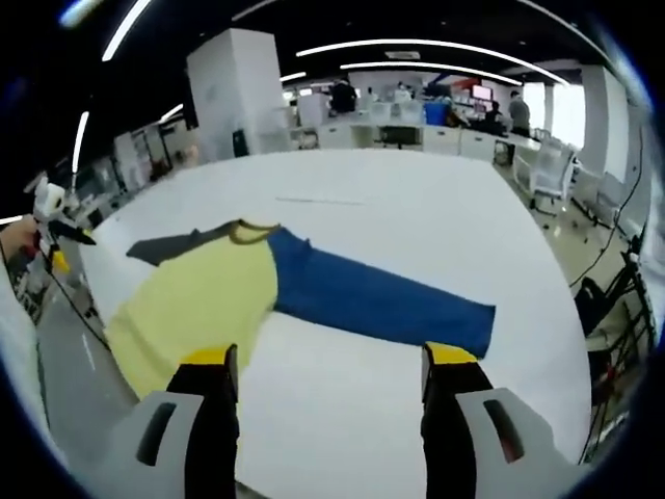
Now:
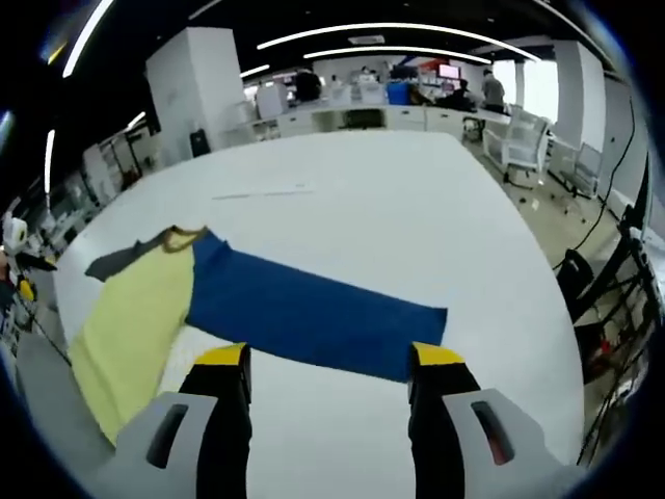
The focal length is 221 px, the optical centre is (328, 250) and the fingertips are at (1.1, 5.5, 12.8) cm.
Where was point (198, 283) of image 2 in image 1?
[283, 275]
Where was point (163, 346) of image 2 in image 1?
[248, 331]
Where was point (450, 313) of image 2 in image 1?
[496, 310]
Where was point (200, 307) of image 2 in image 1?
[291, 296]
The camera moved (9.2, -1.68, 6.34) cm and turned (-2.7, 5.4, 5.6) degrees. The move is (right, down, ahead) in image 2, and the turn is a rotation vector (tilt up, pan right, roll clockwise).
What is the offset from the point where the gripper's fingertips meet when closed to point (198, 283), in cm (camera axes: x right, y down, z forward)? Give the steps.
In image 1: (283, 275)
Lens distortion: too large to triangulate
Depth ≈ 29.2 cm
Right of the camera ≈ -19.7 cm
Down from the camera ≈ 5.0 cm
Offset = (right, down, depth) − fingertips = (-19.7, 5.0, 29.2) − (1.1, 5.5, 12.8) = (-20.8, -0.5, 16.4) cm
Between the fingers? no
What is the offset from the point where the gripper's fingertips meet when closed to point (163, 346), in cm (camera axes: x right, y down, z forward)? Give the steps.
In image 1: (248, 331)
Lens distortion: too large to triangulate
Depth ≈ 20.7 cm
Right of the camera ≈ -21.4 cm
Down from the camera ≈ 12.5 cm
Offset = (right, down, depth) − fingertips = (-21.4, 12.5, 20.7) − (1.1, 5.5, 12.8) = (-22.5, 7.0, 7.9) cm
Between the fingers? no
